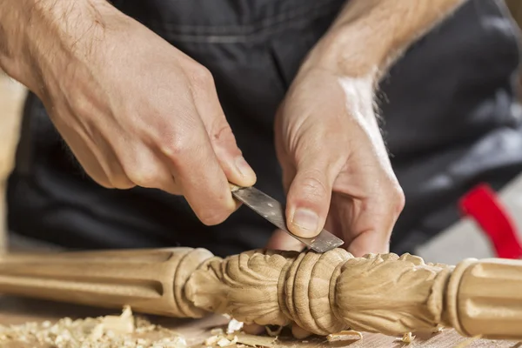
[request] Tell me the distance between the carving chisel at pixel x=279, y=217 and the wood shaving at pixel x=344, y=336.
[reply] The carving chisel at pixel x=279, y=217 and the wood shaving at pixel x=344, y=336 are 10.4 cm apart.
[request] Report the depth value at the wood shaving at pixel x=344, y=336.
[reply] Relative to the camera, the wood shaving at pixel x=344, y=336 sits at a depth of 85.3 cm.
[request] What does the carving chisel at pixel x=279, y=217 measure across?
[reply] The breadth of the carving chisel at pixel x=279, y=217 is about 1.5 cm.
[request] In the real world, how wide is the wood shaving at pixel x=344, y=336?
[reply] The true width of the wood shaving at pixel x=344, y=336 is 0.8 cm.
